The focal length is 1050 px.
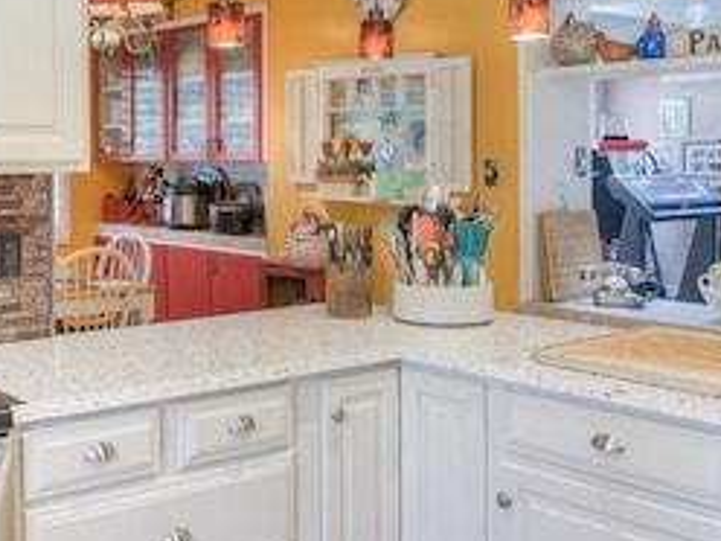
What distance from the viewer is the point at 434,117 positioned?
4.54 m

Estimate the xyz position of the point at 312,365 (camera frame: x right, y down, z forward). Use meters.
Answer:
(-0.12, 0.22, 2.50)

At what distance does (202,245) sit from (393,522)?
3.36 metres

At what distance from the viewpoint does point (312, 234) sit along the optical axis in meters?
5.05

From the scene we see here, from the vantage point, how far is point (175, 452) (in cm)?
229

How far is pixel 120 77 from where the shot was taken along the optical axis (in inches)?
266

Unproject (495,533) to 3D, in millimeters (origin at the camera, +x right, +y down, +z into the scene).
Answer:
(299, 606, 2574)

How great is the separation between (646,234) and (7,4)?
364 cm

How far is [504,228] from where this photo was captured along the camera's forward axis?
4.44 metres

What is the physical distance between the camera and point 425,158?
4608 mm

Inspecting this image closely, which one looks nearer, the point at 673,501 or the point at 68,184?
the point at 673,501

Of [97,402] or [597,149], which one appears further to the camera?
[597,149]

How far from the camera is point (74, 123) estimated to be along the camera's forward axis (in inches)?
98.3

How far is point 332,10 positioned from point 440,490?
3.08m

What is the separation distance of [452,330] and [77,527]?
1.21 meters

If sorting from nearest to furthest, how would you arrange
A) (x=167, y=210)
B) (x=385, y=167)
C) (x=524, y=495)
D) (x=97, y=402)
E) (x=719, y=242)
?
(x=97, y=402) < (x=524, y=495) < (x=385, y=167) < (x=167, y=210) < (x=719, y=242)

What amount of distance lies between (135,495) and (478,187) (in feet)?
8.62

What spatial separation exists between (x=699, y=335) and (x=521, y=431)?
589mm

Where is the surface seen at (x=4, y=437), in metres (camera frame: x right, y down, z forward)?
(-0.69, 0.32, 1.97)

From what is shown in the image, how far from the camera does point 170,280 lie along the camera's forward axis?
614 centimetres

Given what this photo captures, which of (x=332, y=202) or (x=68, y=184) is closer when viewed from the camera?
(x=332, y=202)

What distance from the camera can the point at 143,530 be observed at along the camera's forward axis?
2247mm

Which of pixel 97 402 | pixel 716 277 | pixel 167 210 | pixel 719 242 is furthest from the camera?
pixel 719 242
